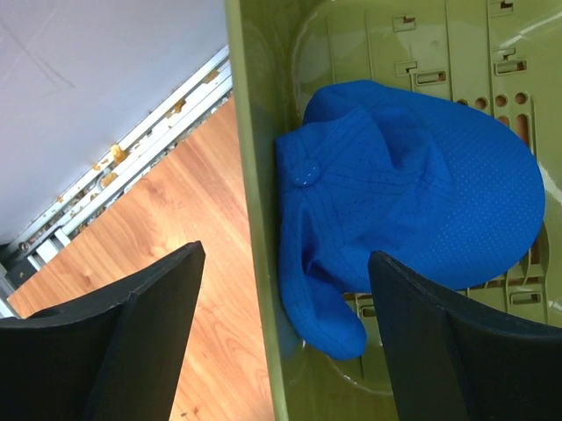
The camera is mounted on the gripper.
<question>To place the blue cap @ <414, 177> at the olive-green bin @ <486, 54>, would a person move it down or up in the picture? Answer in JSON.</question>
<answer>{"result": "up"}</answer>
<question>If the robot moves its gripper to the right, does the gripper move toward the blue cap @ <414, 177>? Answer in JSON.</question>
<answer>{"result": true}</answer>
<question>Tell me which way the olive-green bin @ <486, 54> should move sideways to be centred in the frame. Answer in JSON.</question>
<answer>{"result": "left"}</answer>
